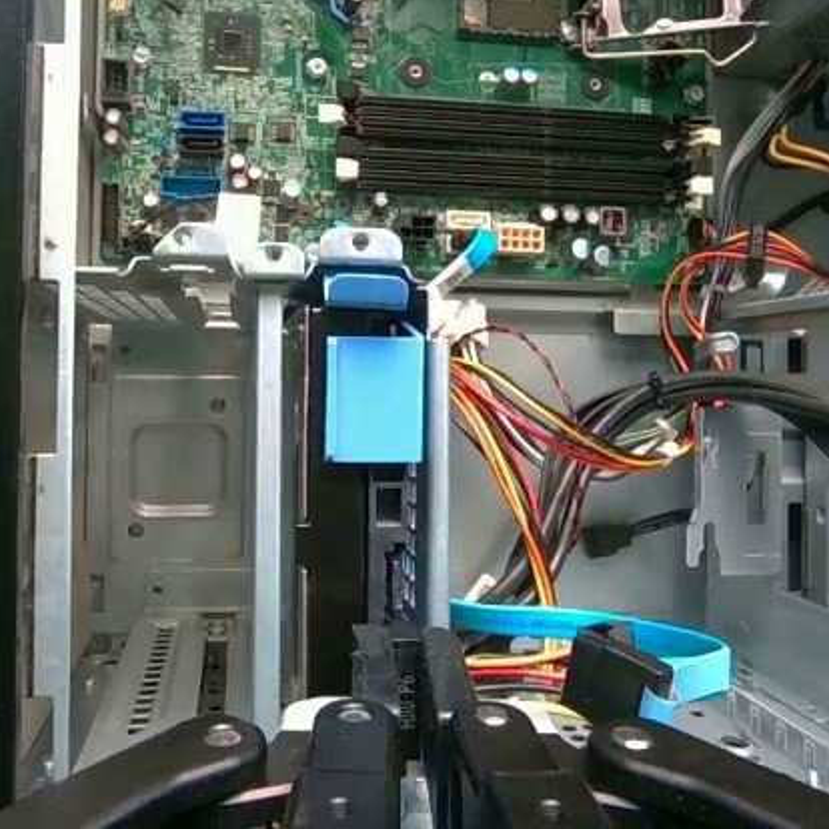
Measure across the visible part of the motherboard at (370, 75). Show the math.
True size ≈ 24.1 cm
Endpoints: (99, 75), (703, 75)
Size in pixels = 703 - 99 = 604 px
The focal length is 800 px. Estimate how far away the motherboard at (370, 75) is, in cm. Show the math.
Depth = focal length × true size / size in pixels = 800 × 24.1 / 604 = 31.9 cm
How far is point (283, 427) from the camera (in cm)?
16.8
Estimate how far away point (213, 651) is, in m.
0.263
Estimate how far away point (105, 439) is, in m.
0.304
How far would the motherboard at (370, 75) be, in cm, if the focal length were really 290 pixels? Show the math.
Depth = focal length × true size / size in pixels = 290 × 24.1 / 604 = 11.6 cm
